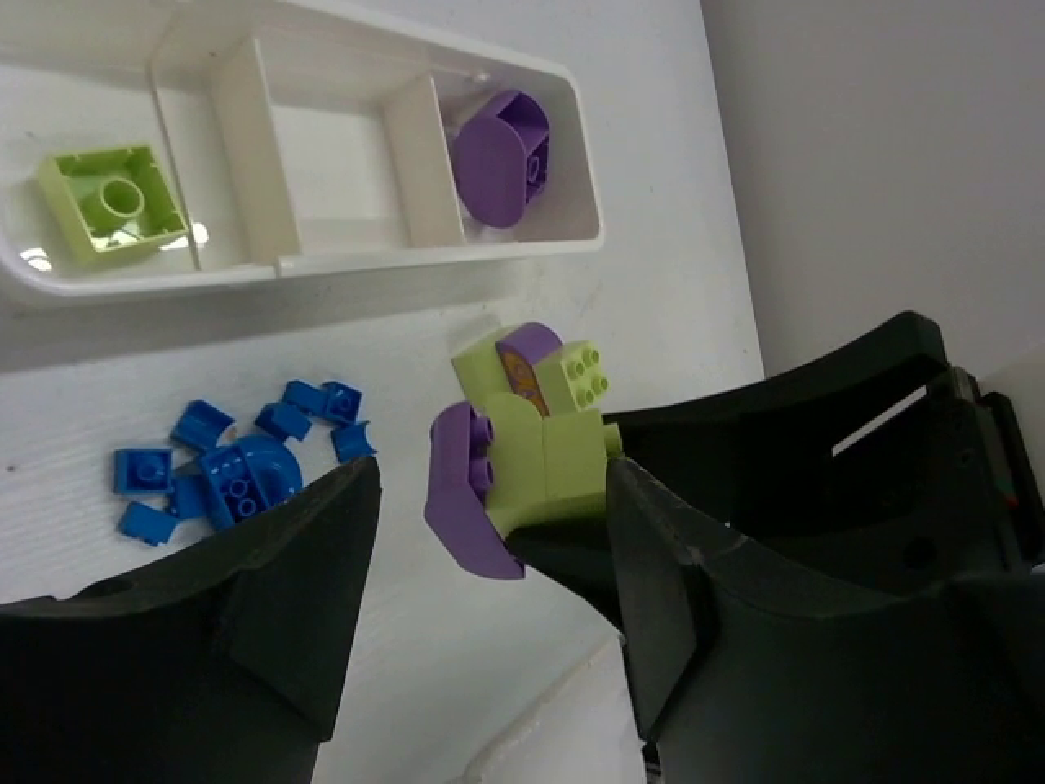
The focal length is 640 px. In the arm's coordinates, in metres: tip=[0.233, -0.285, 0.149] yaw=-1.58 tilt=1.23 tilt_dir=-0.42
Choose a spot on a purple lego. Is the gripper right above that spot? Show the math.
Purple lego: at (462, 433)
Going straight down, the gripper lands at: (249, 483)
Offset right in the image: about 0.023 m
Offset up in the image: about 0.013 m
Image right, in the arm's axes = (cos(yaw), sin(yaw)) = (cos(-1.58), sin(-1.58)) = (-0.009, -1.000)
Image up, in the arm's axes = (-sin(yaw), cos(yaw)) = (1.000, -0.009)
Move = offset right * image right + offset up * image up = 0.023 * (-0.009, -1.000) + 0.013 * (1.000, -0.009) = (0.013, -0.023) m
Target = tip + move = (0.233, -0.285) + (0.013, -0.023) = (0.246, -0.308) m
Distance to move = sqrt(0.013^2 + (-0.023)^2) = 0.026 m
Lined up (within 0.02 m)? 0.026 >= 0.02, so no
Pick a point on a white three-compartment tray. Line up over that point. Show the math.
White three-compartment tray: at (299, 123)
Going straight down, the gripper lands at: (249, 483)
Offset right in the image: about 0.017 m
Offset up in the image: about 0.157 m
Image right, in the arm's axes = (cos(yaw), sin(yaw)) = (cos(-1.58), sin(-1.58)) = (-0.009, -1.000)
Image up, in the arm's axes = (-sin(yaw), cos(yaw)) = (1.000, -0.009)
Move = offset right * image right + offset up * image up = 0.017 * (-0.009, -1.000) + 0.157 * (1.000, -0.009) = (0.157, -0.018) m
Target = tip + move = (0.233, -0.285) + (0.157, -0.018) = (0.390, -0.303) m
Distance to move = sqrt(0.157^2 + (-0.018)^2) = 0.158 m
Lined up before the move (within 0.02 m)? 0.158 >= 0.02, so no
